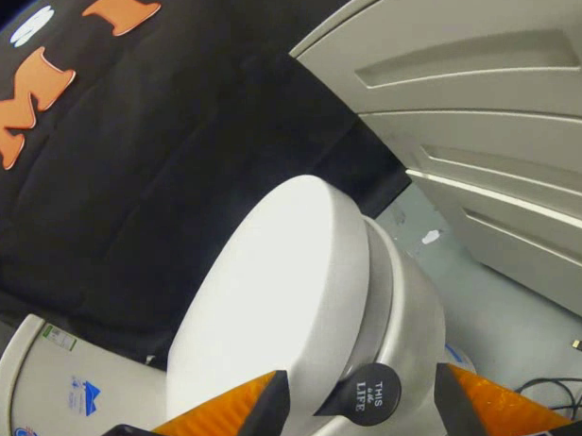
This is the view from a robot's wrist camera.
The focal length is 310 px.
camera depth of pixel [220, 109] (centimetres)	60.8
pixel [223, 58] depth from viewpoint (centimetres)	56.0
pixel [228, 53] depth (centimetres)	55.7
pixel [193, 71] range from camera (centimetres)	55.6
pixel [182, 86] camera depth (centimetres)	56.4
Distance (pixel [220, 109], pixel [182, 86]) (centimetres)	10.7
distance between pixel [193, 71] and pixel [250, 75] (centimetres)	12.5
